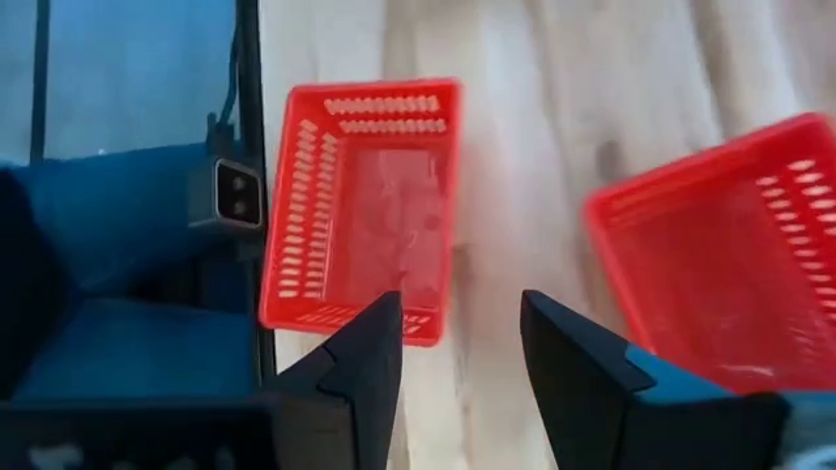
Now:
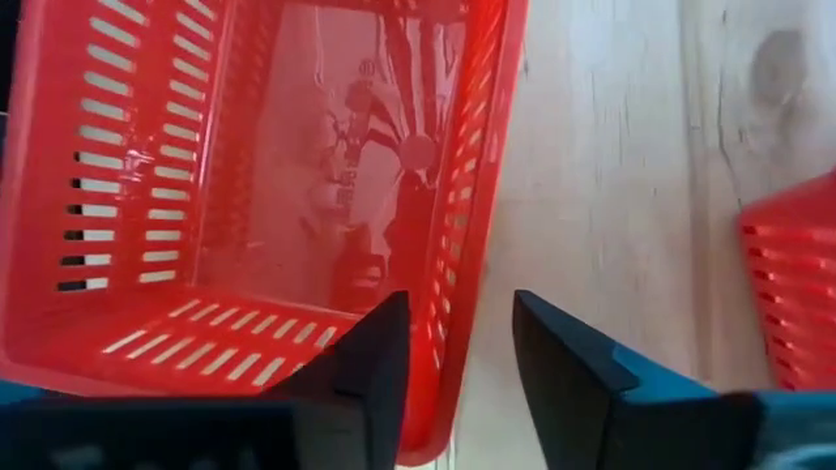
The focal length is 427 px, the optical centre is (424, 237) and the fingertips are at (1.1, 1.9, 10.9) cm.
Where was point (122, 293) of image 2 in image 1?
[304, 299]
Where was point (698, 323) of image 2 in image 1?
[591, 303]
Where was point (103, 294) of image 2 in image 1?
[298, 298]
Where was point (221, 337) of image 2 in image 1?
[343, 316]
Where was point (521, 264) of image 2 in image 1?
[492, 272]
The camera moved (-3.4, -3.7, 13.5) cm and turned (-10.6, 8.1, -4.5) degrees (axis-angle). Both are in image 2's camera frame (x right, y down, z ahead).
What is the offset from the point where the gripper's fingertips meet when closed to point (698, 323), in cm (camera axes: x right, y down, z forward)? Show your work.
Same point in image 1: (591, 303)
Lens distortion: small
With the camera's turn undone = (591, 303) rotated by (10.6, -8.1, 4.5) degrees = (521, 232)
Disparity in x = 521 − 698 = -177 px
Pixels from centre = 521 − 424 = 97 px
Depth = (focal length × move right − pixels from centre × move ahead) / disparity = (427 × (-3.4) − 97 × 13.5) / (-177) = (-1451.8 − 1309.5) / (-177) = -2761.3 / (-177) = 15.6 cm
Right of the camera = (x − centre x) × depth / focal length = (698 − 424) × 15.6 / 427 = 10.0 cm
Down from the camera = (y − centre y) × depth / focal length = (323 − 237) × 15.6 / 427 = 3.1 cm
From the fingertips = (right, down, depth) − fingertips = (10.0, 3.1, 15.6) − (1.1, 1.9, 10.9) = (8.9, 1.2, 4.7) cm
Between the fingers? no
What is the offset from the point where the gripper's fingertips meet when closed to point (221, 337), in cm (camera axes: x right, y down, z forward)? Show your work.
Same point in image 1: (343, 316)
Lens distortion: small
With the camera's turn undone = (343, 316) rotated by (10.6, -8.1, 4.5) degrees = (277, 228)
Disparity in y = 228 − 337 = -109 px
Pixels from centre = 228 − 237 = -9 px
Depth = (focal length × move down − pixels from centre × move ahead) / disparity = (427 × (-3.7) − (-9) × 13.5) / (-109) = (-1579.9 − (-121.5)) / (-109) = -1458.4 / (-109) = 13.4 cm
Right of the camera = (x − centre x) × depth / focal length = (221 − 424) × 13.4 / 427 = -6.4 cm
Down from the camera = (y − centre y) × depth / focal length = (337 − 237) × 13.4 / 427 = 3.1 cm
From the fingertips = (right, down, depth) − fingertips = (-6.4, 3.1, 13.4) − (1.1, 1.9, 10.9) = (-7.5, 1.2, 2.5) cm
Between the fingers? no
